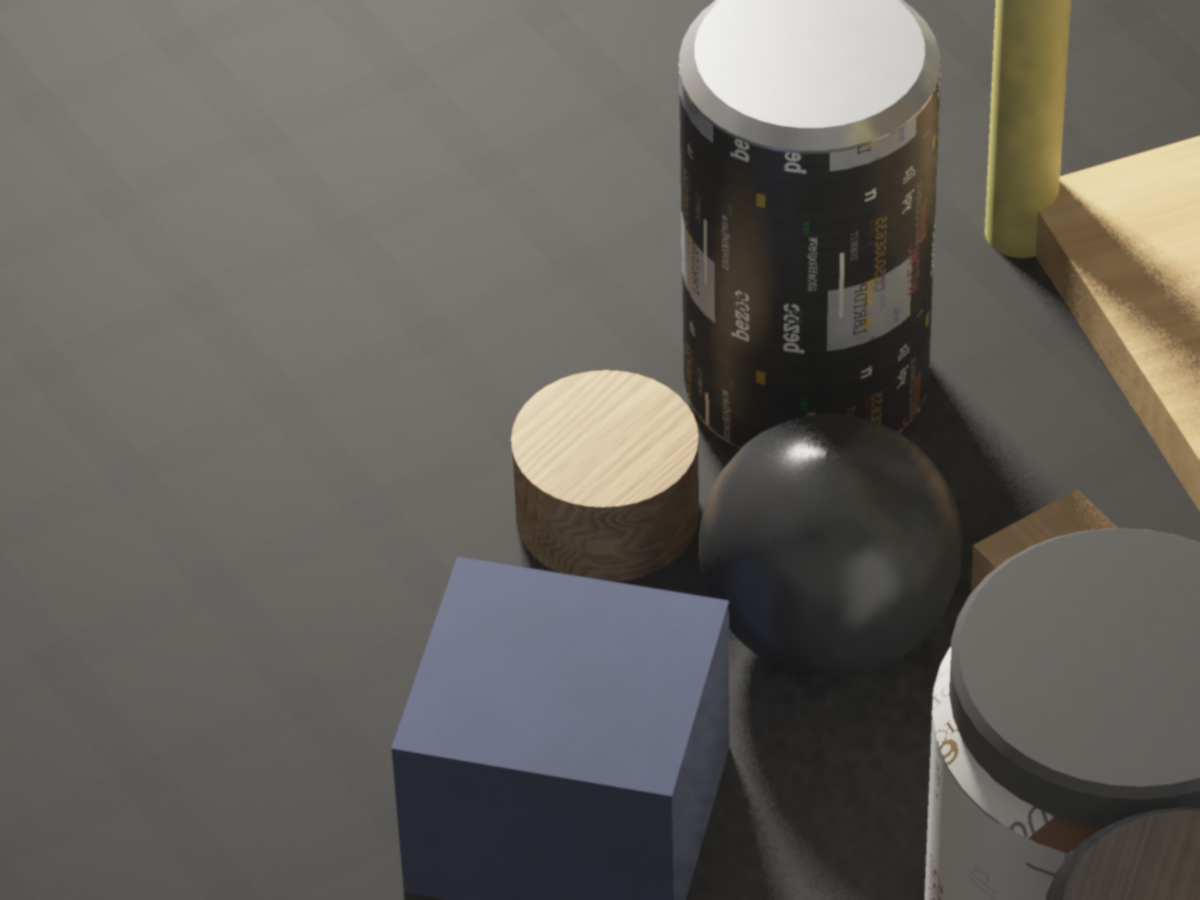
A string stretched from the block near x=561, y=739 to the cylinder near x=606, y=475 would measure 11 cm.
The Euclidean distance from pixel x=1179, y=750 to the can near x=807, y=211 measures 21 cm.
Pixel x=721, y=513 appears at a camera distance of 122 cm.
